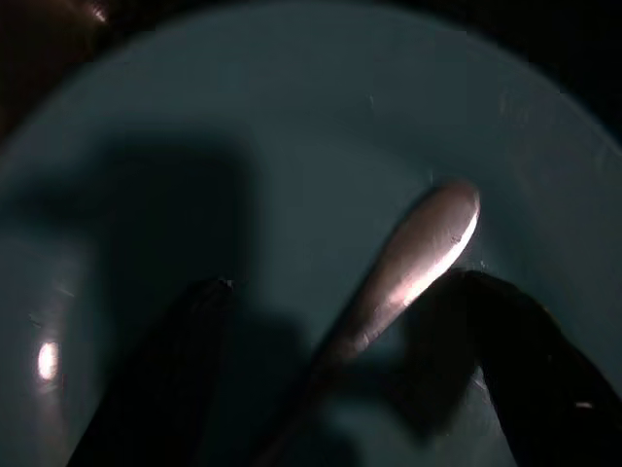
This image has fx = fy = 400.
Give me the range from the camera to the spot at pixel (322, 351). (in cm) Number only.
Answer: 10.4
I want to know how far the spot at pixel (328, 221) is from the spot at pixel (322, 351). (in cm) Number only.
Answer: 3.5
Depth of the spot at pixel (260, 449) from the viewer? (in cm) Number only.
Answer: 10.2
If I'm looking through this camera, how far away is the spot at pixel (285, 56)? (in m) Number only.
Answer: 0.106
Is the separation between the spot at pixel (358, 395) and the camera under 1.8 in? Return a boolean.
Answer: false
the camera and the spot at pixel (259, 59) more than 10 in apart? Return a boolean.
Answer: false
